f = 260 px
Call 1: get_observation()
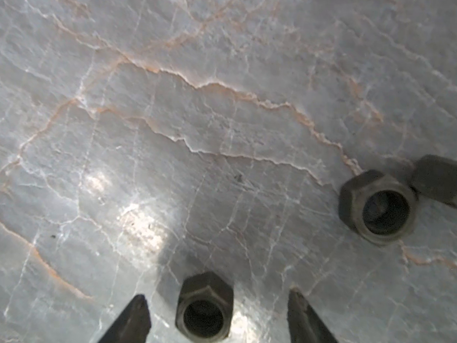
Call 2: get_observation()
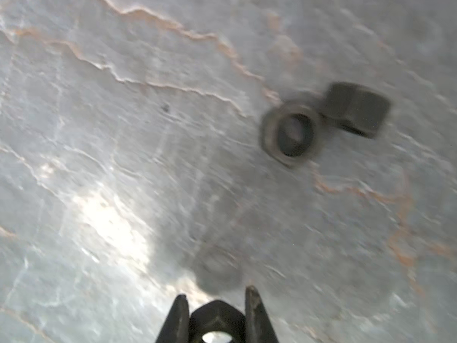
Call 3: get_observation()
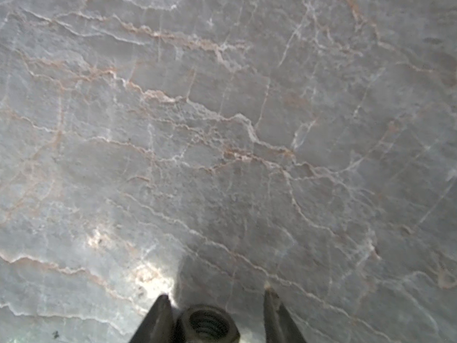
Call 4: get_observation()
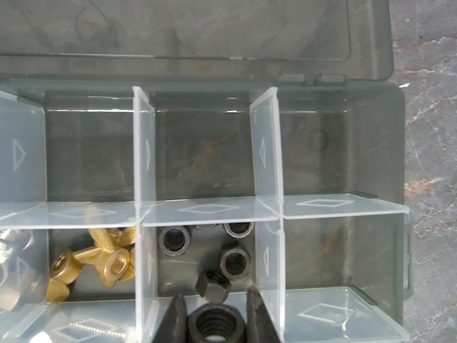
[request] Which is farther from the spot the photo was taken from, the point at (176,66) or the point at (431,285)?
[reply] The point at (431,285) is the more distant one.
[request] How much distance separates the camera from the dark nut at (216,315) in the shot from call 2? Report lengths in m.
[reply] Roughly 0.088 m.
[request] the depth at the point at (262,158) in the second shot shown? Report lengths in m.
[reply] I'd say 0.104 m.
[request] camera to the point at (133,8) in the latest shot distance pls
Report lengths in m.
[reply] Roughly 0.173 m from the viewpoint.
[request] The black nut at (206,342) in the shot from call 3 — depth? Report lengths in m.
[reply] Close to 0.084 m.
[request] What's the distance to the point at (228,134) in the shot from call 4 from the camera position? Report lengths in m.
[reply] Looks like 0.184 m.
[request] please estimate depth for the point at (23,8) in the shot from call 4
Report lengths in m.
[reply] 0.162 m or so.
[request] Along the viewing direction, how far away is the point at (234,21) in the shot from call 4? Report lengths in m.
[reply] 0.184 m from the camera.
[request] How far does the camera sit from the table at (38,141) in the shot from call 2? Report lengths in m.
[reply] That's 0.095 m.
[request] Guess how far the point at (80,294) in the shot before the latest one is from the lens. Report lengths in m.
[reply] The point at (80,294) in the shot before the latest one sits about 0.105 m away.
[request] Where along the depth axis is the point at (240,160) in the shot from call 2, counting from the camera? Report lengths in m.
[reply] I'd estimate 0.103 m.
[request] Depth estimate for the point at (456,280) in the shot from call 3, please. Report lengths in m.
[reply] The point at (456,280) in the shot from call 3 sits about 0.099 m away.
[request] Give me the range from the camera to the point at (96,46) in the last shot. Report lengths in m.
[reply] Around 0.170 m.
